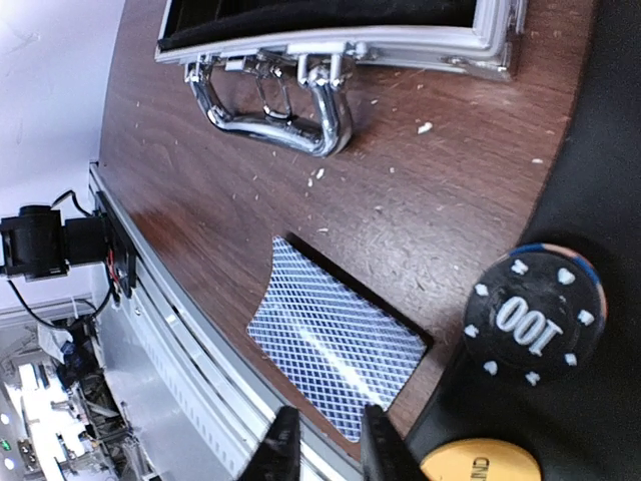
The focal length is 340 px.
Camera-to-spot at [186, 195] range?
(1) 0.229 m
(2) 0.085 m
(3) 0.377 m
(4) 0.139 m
(1) 0.229 m
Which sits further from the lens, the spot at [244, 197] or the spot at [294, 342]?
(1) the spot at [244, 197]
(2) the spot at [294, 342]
(1) the spot at [244, 197]
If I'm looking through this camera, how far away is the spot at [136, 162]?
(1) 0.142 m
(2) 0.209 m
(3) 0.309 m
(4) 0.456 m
(3) 0.309 m
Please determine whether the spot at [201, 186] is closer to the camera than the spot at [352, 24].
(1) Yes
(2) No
(2) No
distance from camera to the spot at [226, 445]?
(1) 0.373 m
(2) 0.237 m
(2) 0.237 m
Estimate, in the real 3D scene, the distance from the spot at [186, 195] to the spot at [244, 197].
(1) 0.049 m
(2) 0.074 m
(2) 0.074 m
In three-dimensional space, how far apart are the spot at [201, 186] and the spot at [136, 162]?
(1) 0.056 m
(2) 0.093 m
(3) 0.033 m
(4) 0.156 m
(4) 0.156 m
